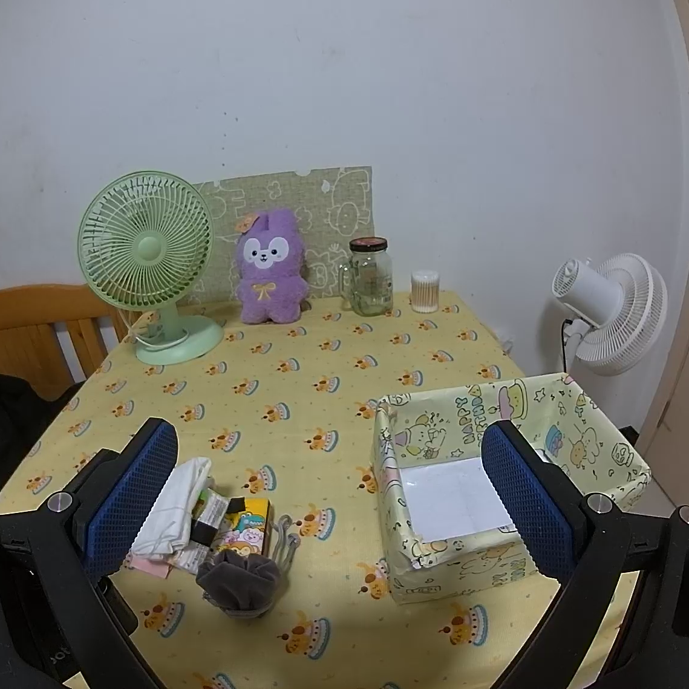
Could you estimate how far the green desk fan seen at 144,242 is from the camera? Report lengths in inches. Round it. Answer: The green desk fan seen at 144,242 sits 19 inches from the camera.
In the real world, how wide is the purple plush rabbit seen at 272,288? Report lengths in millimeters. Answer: Measured across, the purple plush rabbit seen at 272,288 comes to 122 millimeters.
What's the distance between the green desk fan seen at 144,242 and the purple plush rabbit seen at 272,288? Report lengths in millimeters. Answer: The green desk fan seen at 144,242 and the purple plush rabbit seen at 272,288 are 270 millimeters apart.
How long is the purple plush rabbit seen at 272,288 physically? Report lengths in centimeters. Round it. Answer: The estimated length of the purple plush rabbit seen at 272,288 is 22 centimeters.
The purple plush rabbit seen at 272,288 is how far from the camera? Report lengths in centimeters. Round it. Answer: From the viewpoint of this photo, the purple plush rabbit seen at 272,288 is 69 centimeters away.
